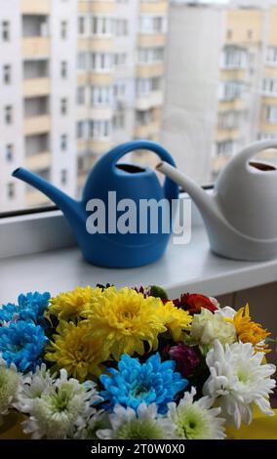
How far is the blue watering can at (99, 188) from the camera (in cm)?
115.1
